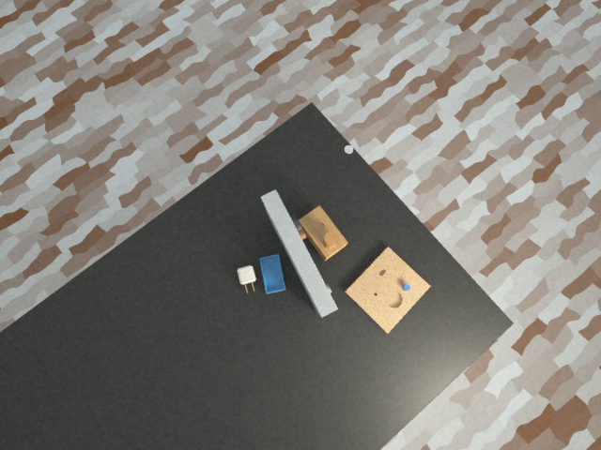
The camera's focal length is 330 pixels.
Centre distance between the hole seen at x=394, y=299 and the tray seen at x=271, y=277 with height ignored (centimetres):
22.2
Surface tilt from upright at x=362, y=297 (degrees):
90
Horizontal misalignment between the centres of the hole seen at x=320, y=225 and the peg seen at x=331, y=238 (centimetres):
3.4
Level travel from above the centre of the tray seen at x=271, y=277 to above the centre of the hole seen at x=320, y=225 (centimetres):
11.9
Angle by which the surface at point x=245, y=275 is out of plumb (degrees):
89
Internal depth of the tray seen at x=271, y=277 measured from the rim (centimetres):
0.8
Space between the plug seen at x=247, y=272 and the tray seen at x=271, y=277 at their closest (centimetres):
1.3
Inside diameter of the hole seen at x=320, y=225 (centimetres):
1.3
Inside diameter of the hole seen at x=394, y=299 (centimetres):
3.0
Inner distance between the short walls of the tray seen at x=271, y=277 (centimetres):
6.1
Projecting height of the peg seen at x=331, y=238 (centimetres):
4.3
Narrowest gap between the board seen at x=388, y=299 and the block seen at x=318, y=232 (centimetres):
5.6
